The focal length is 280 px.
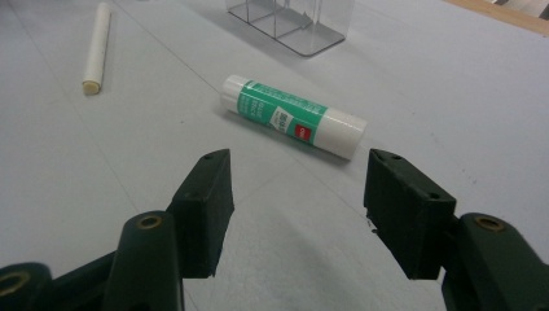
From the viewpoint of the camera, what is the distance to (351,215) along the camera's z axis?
15.5cm

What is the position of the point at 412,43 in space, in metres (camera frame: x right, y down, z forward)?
(0.133, -0.107, 0.269)

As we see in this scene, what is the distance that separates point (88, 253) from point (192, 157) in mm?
74

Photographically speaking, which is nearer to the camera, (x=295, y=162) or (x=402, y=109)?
(x=295, y=162)

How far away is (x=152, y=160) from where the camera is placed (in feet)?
0.58

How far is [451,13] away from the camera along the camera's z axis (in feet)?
1.01

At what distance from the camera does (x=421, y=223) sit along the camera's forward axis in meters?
0.07

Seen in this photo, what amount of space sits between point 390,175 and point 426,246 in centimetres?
2.2

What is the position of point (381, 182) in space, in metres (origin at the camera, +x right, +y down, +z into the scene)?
(0.034, 0.009, 0.089)

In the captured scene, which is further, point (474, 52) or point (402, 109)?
point (474, 52)

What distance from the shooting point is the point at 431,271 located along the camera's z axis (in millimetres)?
73

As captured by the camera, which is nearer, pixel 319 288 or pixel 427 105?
pixel 319 288

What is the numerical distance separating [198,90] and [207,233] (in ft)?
0.56

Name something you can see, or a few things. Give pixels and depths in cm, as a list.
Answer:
- glue stick (293, 125): 17.4 cm

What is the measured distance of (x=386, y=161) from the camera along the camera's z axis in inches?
3.50

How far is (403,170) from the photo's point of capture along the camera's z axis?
0.08m

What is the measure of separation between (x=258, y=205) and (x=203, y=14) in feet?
0.79

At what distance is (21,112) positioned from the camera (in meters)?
0.20
